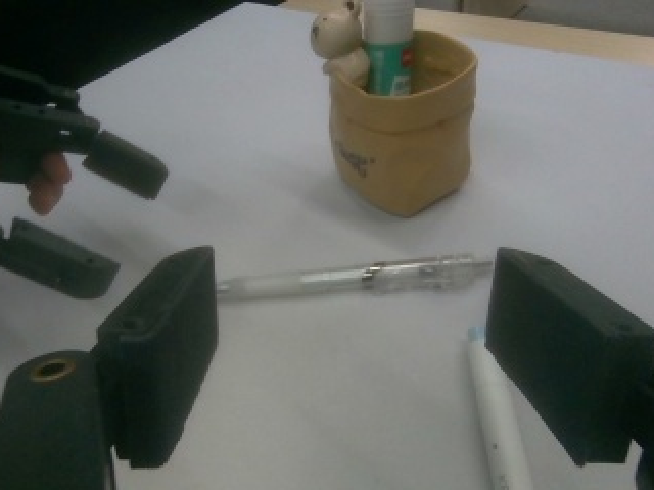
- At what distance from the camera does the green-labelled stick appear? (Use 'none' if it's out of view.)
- 0.231 m.
